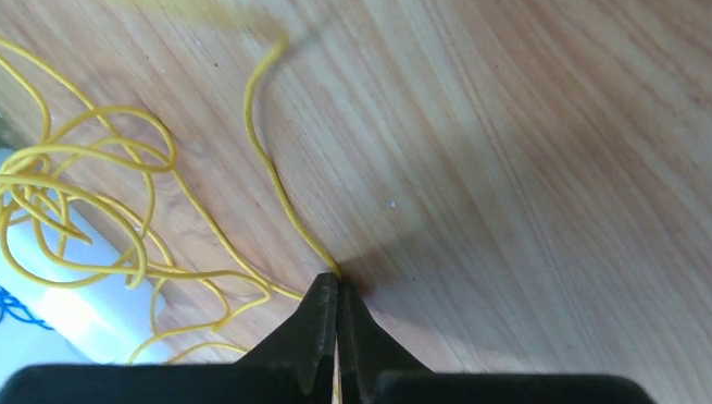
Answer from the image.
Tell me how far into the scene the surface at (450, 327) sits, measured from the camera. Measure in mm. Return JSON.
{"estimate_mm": 137}
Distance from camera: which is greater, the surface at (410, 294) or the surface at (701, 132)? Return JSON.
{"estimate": "surface at (410, 294)"}
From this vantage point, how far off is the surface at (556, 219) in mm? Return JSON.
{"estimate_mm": 95}
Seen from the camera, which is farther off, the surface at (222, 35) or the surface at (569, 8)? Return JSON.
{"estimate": "surface at (222, 35)"}
